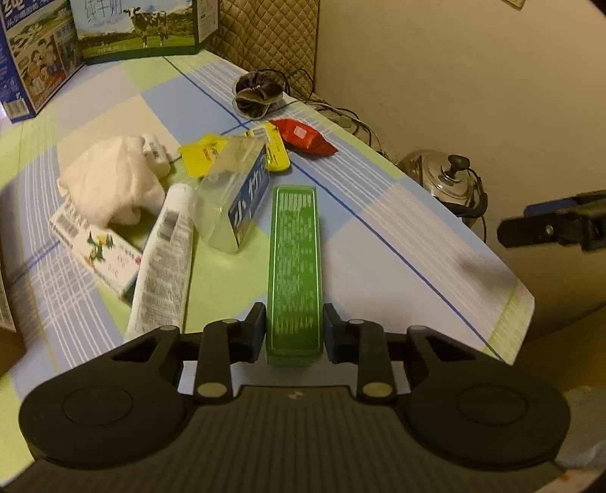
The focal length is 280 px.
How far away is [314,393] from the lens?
0.06 metres

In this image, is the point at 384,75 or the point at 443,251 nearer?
the point at 443,251

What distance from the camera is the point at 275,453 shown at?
0.136 ft

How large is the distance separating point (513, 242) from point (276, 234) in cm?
15.2

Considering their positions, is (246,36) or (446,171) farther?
(246,36)

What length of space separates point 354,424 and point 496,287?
0.868 ft

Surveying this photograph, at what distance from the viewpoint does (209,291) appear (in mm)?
209

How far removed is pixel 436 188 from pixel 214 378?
1.854 ft

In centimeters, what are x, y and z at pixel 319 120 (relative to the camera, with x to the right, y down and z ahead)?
(2.8, -14.9, 33.0)

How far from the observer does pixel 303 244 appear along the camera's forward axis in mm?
167

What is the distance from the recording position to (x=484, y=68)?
0.46 metres

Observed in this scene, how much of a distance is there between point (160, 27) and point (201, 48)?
9.1 cm

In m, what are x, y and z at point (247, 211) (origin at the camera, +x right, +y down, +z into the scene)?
(-0.039, -0.023, 0.223)

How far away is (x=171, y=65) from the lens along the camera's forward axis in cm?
37.8

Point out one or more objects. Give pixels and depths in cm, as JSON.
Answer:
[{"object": "white cloth", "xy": [110, 182], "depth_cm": 18.3}, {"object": "checked tablecloth", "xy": [398, 212], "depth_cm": 26.6}, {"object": "small white carton", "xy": [98, 254], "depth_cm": 18.5}, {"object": "dark scrunchie", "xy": [258, 93], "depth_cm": 29.4}, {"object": "white tube", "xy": [167, 258], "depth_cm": 19.6}, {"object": "red packet", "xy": [307, 138], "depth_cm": 26.5}]

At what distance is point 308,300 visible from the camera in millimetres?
149

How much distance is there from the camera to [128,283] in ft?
0.59

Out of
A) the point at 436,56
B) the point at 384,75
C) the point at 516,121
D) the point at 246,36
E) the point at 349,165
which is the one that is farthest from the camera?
the point at 384,75
